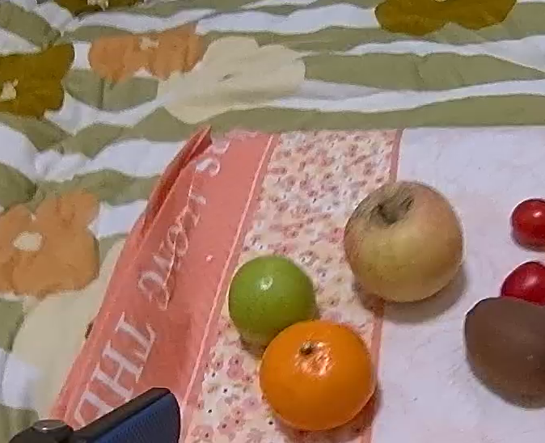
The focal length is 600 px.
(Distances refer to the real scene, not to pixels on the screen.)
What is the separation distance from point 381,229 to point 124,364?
167 millimetres

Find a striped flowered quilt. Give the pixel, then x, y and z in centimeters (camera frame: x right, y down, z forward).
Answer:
[352, 51], at (12.8, -28.6, 98.0)

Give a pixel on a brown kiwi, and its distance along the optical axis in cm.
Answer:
(518, 350), 28.4 cm

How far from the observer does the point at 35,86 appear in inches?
41.87

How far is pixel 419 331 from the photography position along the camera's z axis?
1.141 ft

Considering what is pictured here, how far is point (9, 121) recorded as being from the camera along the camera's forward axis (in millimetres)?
981

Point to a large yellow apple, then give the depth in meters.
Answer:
(403, 242), 0.328 meters

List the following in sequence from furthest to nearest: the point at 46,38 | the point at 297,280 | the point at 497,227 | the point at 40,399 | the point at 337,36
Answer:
the point at 46,38 > the point at 337,36 > the point at 40,399 > the point at 497,227 > the point at 297,280

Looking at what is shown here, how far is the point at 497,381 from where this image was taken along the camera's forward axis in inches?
11.61

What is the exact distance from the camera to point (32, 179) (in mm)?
956

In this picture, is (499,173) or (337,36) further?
(337,36)

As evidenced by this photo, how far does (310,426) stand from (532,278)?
0.15 metres

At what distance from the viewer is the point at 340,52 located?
98.4 cm

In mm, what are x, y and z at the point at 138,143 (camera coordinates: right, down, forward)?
(-220, -127, 963)

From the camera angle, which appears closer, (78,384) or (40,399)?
(78,384)

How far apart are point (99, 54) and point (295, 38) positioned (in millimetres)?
379

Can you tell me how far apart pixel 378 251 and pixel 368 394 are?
0.265 feet

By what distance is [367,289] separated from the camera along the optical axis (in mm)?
352

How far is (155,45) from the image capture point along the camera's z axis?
3.655 ft

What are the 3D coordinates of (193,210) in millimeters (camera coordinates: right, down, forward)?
(-62, -9, 468)
